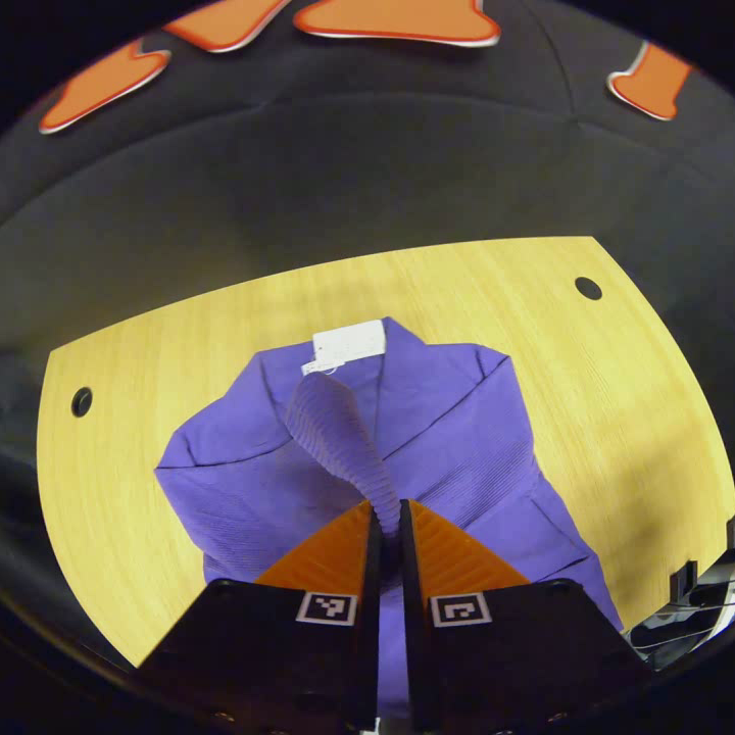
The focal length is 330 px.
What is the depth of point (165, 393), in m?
0.392
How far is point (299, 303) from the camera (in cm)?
47.0
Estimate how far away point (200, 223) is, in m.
0.318
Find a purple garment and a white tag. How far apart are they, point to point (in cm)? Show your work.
Purple garment: pixel (255, 493), depth ≈ 32.5 cm
White tag: pixel (351, 343), depth ≈ 43.0 cm
Offset across the image ≈ 22.4 cm
Depth offset = 43.0 − 32.5 = 10.5 cm
Total distance = √(offset across the image² + depth offset²) = √(22.4² + 10.5²) = 24.7 cm
